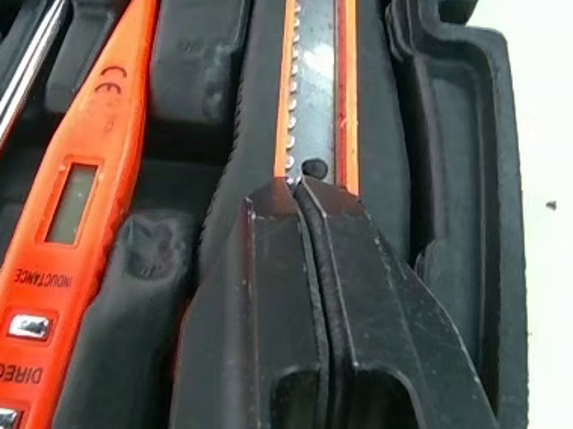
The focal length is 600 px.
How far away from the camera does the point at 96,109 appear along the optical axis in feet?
0.381

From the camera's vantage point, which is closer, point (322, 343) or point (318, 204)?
point (322, 343)

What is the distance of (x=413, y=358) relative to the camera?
0.205 ft

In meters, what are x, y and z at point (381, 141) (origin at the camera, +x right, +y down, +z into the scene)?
(0.018, -0.014, 0.117)

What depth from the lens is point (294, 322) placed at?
0.064 m

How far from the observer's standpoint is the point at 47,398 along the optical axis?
91 mm

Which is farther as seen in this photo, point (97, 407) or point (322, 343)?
point (97, 407)

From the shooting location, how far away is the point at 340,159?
11.5 cm

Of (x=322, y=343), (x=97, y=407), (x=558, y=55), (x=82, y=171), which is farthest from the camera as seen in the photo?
(x=558, y=55)

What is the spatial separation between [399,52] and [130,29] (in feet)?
0.194

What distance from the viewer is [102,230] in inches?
4.09

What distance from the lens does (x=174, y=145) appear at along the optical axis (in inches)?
4.97

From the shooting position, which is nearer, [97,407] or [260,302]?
[260,302]

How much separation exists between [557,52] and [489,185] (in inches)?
2.87

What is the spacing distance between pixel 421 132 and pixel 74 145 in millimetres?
66

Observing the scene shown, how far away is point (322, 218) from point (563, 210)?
72mm

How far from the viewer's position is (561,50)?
0.523 feet

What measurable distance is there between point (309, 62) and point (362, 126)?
0.020 meters

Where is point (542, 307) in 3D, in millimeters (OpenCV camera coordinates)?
(50, 18, 122)

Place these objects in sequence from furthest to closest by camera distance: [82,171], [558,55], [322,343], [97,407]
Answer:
1. [558,55]
2. [82,171]
3. [97,407]
4. [322,343]

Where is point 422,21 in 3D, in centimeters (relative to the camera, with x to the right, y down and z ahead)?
(2.8, -4.0, 12.4)

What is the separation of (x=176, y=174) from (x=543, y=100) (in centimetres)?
9.2

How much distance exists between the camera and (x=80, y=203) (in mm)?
107
